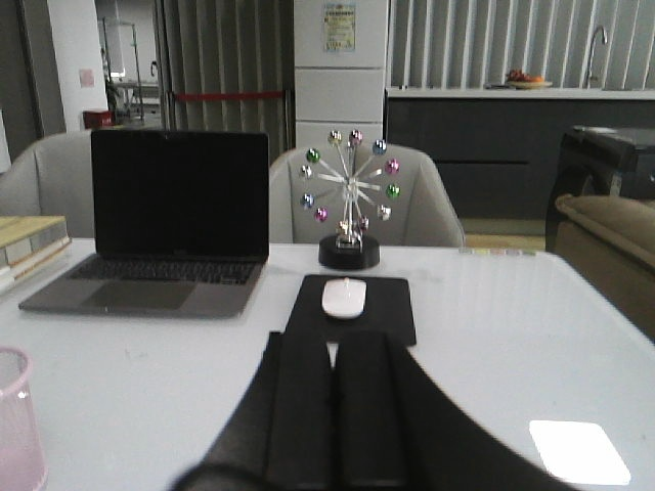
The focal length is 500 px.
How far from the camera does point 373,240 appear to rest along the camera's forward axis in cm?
87.8

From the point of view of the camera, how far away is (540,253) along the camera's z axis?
915 millimetres

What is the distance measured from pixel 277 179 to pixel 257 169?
219 millimetres

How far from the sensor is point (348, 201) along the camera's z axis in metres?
0.83

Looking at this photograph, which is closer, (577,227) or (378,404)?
(378,404)

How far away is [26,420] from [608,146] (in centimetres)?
205.7

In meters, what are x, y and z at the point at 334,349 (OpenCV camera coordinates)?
(0.011, 0.132, 0.577)

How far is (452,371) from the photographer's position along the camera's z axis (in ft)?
1.82

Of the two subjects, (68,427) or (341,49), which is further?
(341,49)

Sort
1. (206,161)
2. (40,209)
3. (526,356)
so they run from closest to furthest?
1. (526,356)
2. (206,161)
3. (40,209)

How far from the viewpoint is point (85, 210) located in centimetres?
125.1

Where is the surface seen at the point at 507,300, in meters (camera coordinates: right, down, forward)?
(0.264, 0.096, 0.730)

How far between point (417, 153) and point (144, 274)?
61.5cm

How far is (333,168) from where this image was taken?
1.14 metres

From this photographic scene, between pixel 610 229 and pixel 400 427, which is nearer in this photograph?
pixel 400 427

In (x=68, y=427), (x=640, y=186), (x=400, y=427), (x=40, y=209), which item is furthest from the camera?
(x=640, y=186)

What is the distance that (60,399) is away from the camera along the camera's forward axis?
504 mm

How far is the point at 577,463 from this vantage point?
1.400ft

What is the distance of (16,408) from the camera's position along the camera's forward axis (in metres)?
0.36

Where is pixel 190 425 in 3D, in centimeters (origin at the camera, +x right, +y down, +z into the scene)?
(-12.4, 17.7, 47.0)

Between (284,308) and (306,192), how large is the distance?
1.479ft

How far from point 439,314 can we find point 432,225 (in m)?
0.35

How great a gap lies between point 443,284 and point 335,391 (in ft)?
2.33
